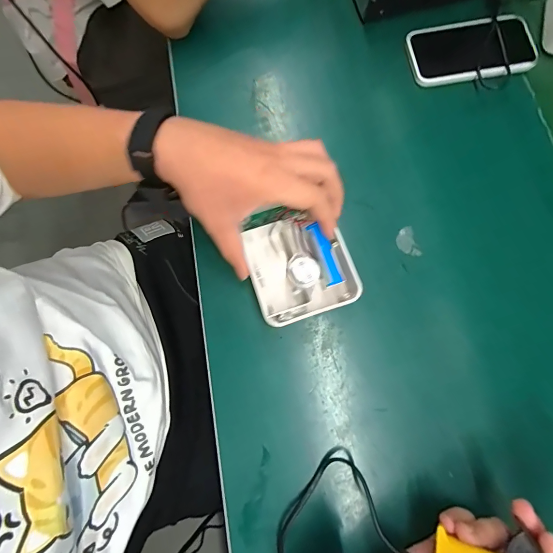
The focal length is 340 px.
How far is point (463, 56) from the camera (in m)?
0.413
